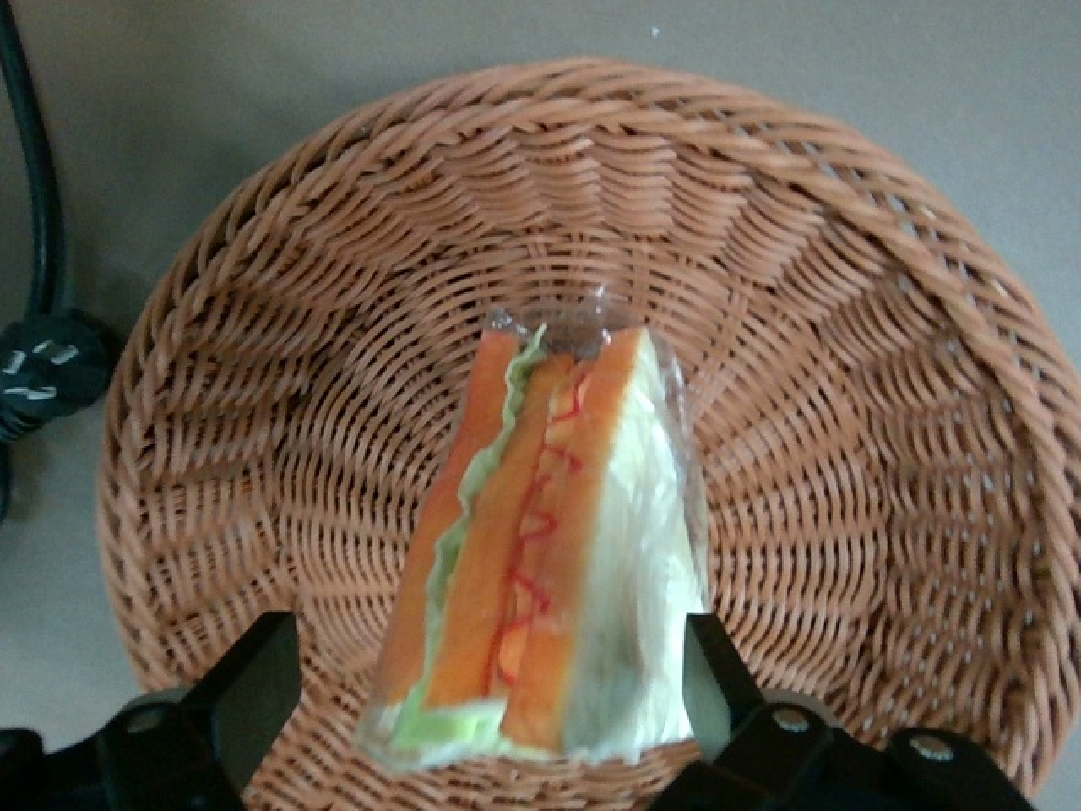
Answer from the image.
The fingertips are 83 millimeters off the work surface.
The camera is 226 millimeters above the work surface.
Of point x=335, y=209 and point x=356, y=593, point x=335, y=209 is higher.
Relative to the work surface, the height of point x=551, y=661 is 128 millimeters.
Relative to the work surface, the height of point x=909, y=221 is 56 millimeters.
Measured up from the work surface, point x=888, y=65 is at 0 millimeters.
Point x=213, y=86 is 0 millimeters above the work surface.
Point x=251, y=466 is 18 millimeters above the work surface.
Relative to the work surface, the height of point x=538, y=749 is 138 millimeters.
